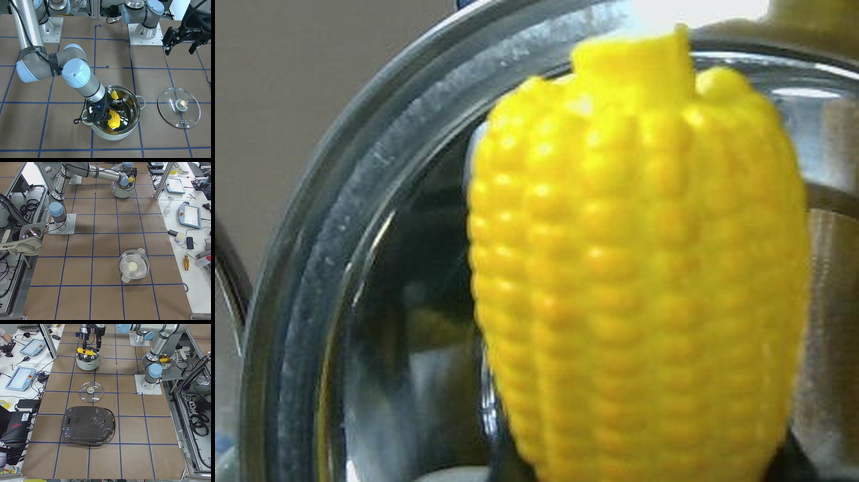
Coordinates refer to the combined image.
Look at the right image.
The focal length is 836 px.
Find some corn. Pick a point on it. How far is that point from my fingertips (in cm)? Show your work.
Where the fingertips would meet: at (639, 430), depth ≈ 16.0 cm
Corn: at (634, 290), depth ≈ 12.0 cm
Forward = object depth - fingertip depth = 12.0 - 16.0 = -4.0 cm
Right of the fingertips ≈ -0.4 cm
Down from the fingertips ≈ -3.5 cm
Distance = √(forward² + right² + down²) = √((-4.0)² + (-0.4)² + (-3.5)²) = 5.3 cm
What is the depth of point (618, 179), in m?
0.119
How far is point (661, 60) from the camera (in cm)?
12.4
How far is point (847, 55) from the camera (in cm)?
17.1
